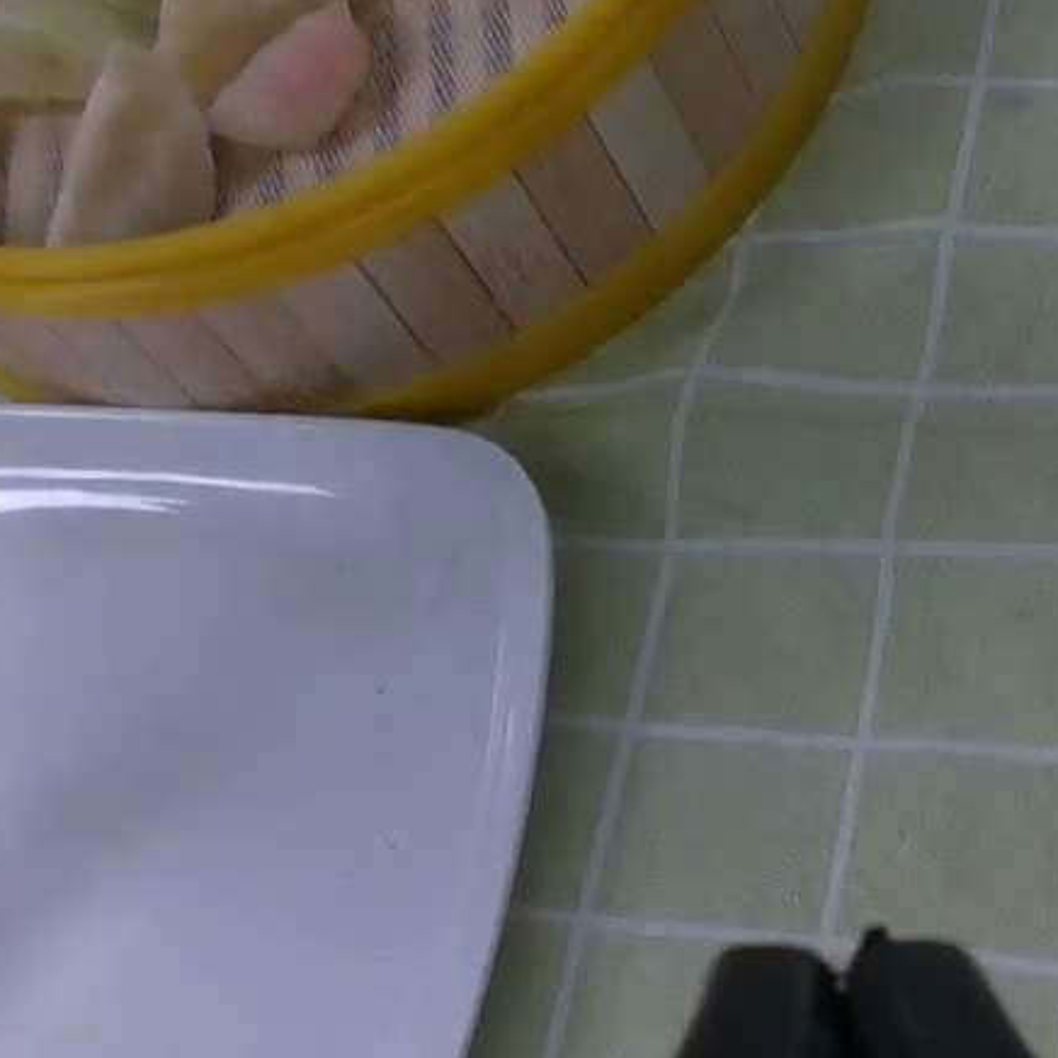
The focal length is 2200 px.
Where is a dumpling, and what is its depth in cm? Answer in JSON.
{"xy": [134, 192], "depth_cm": 48.7}
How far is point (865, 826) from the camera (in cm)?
40.5
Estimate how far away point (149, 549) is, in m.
0.482
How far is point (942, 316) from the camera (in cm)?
45.4
